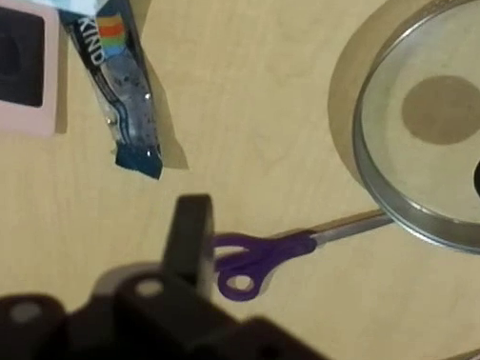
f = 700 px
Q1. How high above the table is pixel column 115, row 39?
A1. Its height is 1.8 centimeters.

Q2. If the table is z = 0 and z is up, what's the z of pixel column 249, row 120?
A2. Its height is 0.0 centimeters.

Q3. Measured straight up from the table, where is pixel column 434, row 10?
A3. It's 1.9 centimeters up.

